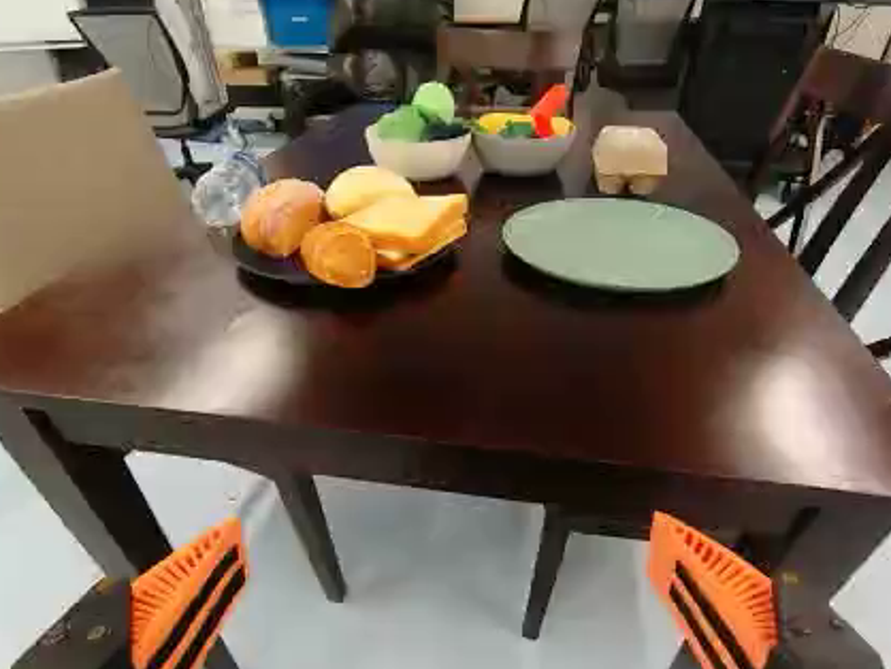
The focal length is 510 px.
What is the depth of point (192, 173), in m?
2.90
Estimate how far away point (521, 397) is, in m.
0.37
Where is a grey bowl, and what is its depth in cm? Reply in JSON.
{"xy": [523, 156], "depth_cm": 75.3}
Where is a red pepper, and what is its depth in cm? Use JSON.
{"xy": [548, 107], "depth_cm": 80.9}
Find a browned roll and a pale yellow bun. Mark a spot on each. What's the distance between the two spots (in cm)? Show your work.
Browned roll: pixel (282, 216), depth ≈ 54.6 cm
Pale yellow bun: pixel (369, 190), depth ≈ 61.0 cm
Offset across the image ≈ 10.1 cm
Depth offset = 61.0 - 54.6 = 6.4 cm
Total distance = √(offset across the image² + depth offset²) = √(10.1² + 6.4²) = 12.0 cm
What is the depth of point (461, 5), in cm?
350.3
